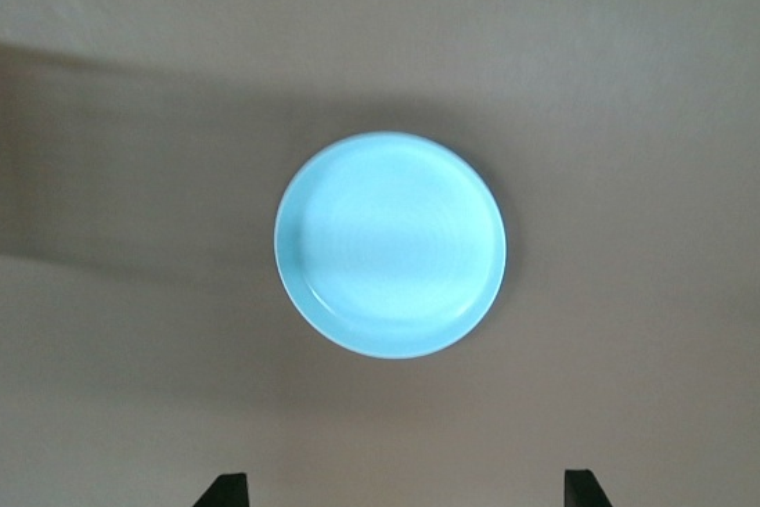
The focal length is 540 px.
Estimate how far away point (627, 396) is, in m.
0.475
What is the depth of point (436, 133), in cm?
40.6
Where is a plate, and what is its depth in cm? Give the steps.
Position in the image: (391, 241)
Edge pixels: (274, 245), (505, 245)
Apparent span = 505 − 274 = 231 px
True span ≈ 18.5 cm
Distance = focal length × true span ÷ apparent span = 540 × 18.5 ÷ 231 = 43.2 cm
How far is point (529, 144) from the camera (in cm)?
40.6
